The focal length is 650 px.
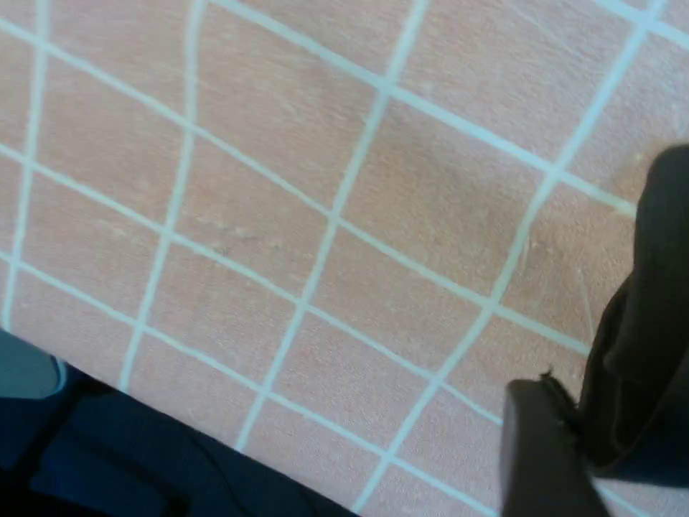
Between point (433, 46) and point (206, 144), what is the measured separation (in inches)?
2.79

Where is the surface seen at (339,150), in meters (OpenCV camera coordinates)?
(-0.001, -0.030, 0.178)

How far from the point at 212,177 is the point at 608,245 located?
4.47 inches

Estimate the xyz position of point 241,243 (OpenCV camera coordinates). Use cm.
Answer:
(-3.2, -0.5, 20.2)

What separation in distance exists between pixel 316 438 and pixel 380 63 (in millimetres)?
132

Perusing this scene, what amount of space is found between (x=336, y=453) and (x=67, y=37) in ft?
0.51

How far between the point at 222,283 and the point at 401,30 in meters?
0.10

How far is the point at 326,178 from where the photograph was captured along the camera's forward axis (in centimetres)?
18.3

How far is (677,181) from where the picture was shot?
0.479 ft

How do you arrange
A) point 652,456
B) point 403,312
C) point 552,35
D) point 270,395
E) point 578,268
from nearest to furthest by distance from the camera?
point 652,456 < point 552,35 < point 578,268 < point 403,312 < point 270,395

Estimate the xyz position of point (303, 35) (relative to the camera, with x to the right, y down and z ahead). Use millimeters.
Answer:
(-10, -57, 166)

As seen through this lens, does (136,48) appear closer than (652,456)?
No

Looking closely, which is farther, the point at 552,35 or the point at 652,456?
the point at 552,35

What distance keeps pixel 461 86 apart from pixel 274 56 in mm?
49

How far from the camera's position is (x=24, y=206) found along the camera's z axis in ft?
0.72

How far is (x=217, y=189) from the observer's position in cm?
19.5

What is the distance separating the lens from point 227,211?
0.20 m

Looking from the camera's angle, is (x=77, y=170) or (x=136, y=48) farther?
(x=77, y=170)

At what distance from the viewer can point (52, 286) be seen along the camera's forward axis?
0.762ft

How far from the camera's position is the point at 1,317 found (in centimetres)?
24.6

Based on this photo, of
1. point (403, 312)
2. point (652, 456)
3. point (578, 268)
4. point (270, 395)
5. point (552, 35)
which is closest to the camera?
point (652, 456)

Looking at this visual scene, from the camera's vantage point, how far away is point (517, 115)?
0.16 meters

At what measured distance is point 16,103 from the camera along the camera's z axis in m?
0.20
